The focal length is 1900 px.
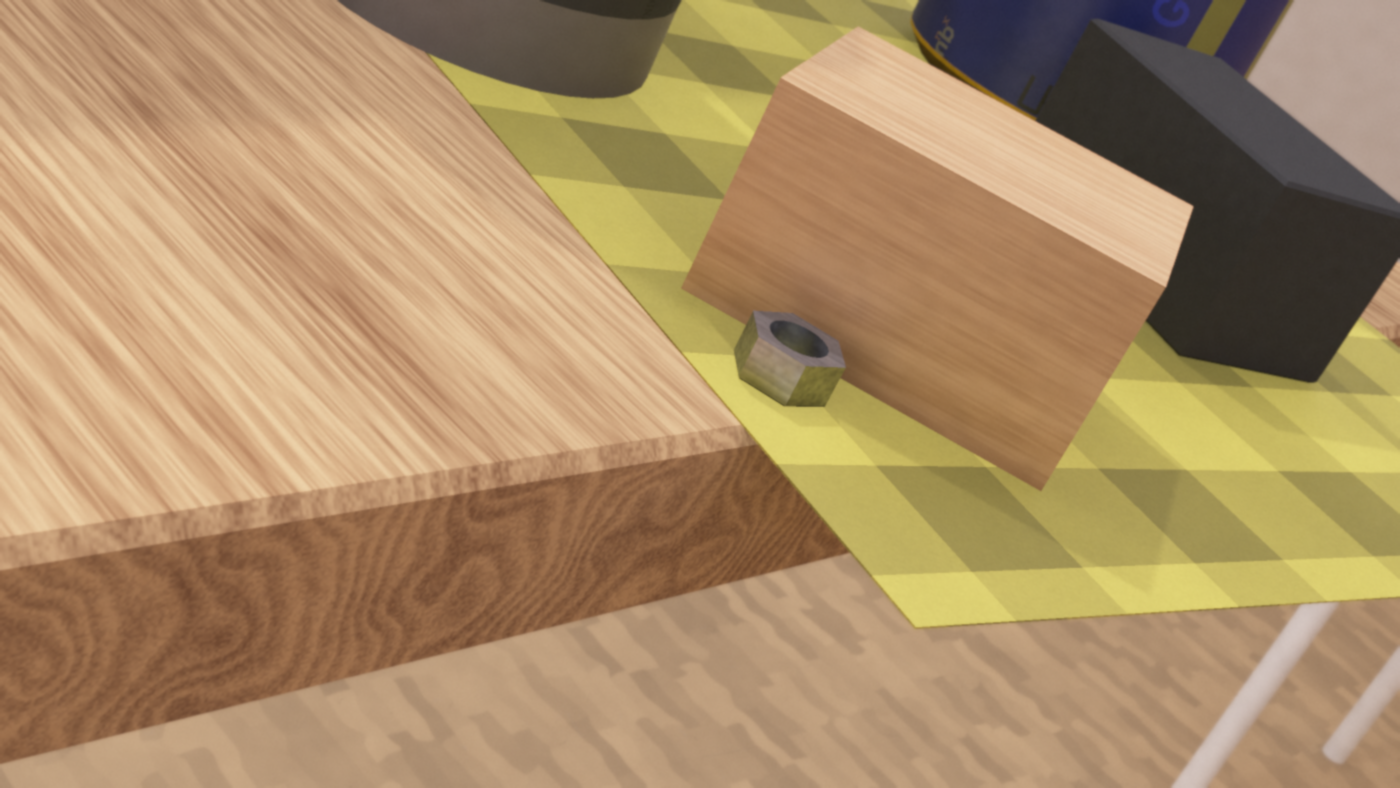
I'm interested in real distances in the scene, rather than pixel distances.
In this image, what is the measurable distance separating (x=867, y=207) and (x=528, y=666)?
151.8 centimetres

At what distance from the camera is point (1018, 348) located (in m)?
0.26

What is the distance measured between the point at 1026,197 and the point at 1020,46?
0.517 feet

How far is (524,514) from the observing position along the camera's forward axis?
217mm

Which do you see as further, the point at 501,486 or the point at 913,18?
the point at 913,18

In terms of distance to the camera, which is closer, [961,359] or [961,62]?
[961,359]

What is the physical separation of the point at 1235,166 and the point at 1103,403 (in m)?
0.06

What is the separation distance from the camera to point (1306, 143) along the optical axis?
0.35 metres

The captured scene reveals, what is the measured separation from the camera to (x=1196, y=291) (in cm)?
33.0

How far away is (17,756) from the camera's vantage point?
18.3cm

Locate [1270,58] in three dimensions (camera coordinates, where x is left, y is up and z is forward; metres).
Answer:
(-1.211, 0.712, 4.028)

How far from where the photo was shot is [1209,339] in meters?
0.33

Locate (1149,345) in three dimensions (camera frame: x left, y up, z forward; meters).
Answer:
(-0.078, 0.008, 0.331)

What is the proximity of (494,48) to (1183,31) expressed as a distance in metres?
0.16

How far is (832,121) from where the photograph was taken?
254 millimetres

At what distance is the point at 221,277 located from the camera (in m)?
0.22
